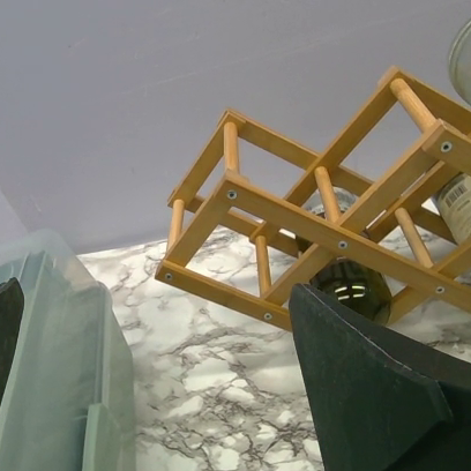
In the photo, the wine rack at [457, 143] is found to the right of the gripper.
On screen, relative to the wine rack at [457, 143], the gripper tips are lower.
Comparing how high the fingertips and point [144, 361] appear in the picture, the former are higher.
